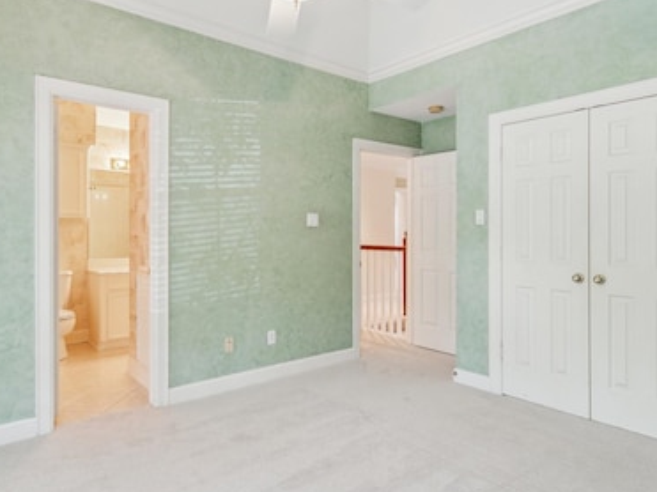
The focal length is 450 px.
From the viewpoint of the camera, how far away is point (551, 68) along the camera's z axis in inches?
124

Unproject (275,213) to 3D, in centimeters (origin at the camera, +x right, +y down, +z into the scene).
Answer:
(-46, -29, 379)

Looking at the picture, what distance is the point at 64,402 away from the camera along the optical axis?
3263 millimetres

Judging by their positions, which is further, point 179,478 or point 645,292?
point 645,292

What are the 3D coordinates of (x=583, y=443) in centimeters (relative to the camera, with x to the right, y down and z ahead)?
(150, 116, 274)

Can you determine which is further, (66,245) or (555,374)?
(66,245)

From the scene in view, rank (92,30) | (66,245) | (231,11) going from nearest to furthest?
(92,30) < (231,11) < (66,245)

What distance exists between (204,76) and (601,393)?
3.56 meters

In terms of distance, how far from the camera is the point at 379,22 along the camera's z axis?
409cm

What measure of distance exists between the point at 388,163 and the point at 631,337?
18.8 feet

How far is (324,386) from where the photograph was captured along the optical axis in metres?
3.65

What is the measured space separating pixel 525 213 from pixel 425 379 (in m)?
1.60

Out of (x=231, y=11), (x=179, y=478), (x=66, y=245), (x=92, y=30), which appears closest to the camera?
(x=179, y=478)

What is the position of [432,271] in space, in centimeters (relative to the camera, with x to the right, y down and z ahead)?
(111, 26, 487)

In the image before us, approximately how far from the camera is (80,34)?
277 centimetres

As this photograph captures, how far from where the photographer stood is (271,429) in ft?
9.42

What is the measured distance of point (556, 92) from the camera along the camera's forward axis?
313cm

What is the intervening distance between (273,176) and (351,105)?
1178mm

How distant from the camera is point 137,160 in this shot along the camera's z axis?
3.60 m

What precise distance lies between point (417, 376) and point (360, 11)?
10.9 ft

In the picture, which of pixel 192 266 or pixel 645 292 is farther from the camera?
pixel 192 266

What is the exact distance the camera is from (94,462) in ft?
7.99

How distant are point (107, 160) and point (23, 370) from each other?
10.8 ft
